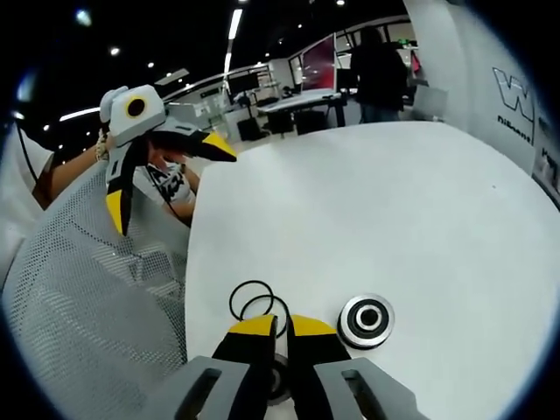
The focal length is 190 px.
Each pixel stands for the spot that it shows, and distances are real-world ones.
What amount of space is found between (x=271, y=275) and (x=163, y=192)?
24.04 inches

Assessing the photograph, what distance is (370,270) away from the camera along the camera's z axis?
15.4 cm

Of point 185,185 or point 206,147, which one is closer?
point 206,147

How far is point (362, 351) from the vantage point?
0.341 ft

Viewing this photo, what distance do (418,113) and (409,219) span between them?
71.38 inches

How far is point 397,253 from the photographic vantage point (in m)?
0.158

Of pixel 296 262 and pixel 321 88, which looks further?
pixel 321 88

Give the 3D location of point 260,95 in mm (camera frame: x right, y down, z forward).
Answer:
(-430, -2450, 2984)

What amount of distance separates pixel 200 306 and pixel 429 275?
0.746 feet

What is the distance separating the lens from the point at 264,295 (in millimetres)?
159

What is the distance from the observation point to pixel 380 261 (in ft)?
0.520

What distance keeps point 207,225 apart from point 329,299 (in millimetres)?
201

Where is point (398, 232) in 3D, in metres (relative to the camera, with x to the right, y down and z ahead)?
(0.129, 0.012, 0.177)

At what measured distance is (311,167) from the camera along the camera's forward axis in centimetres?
32.6

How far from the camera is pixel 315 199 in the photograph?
0.252 m

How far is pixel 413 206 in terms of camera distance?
19.9cm

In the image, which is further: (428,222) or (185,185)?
(185,185)
